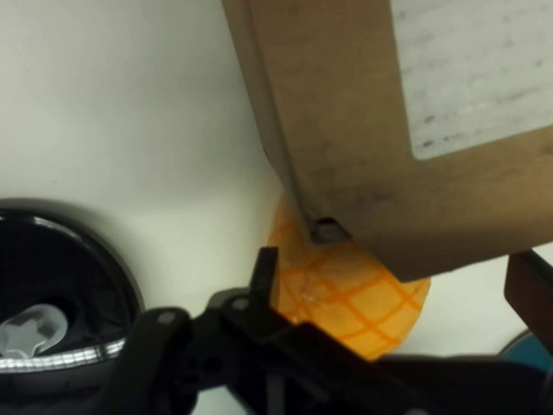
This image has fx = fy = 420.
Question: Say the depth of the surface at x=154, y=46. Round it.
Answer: 7 inches.

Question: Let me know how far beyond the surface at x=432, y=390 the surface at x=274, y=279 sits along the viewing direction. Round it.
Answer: 2 inches.

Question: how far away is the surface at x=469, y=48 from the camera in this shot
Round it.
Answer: 4 inches.

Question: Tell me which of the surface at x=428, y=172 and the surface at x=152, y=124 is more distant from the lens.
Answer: The surface at x=152, y=124.

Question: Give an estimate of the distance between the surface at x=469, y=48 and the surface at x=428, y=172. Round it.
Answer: 1 inch.

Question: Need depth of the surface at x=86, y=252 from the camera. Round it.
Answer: 8 inches.

